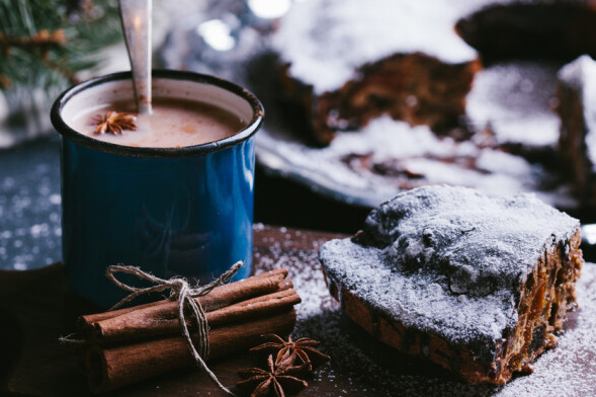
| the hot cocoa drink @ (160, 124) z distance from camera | 45 cm |
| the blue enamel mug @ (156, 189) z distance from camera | 41 cm |
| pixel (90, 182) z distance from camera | 42 cm |
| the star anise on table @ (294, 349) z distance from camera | 42 cm |
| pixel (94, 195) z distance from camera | 42 cm |
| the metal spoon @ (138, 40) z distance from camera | 45 cm |
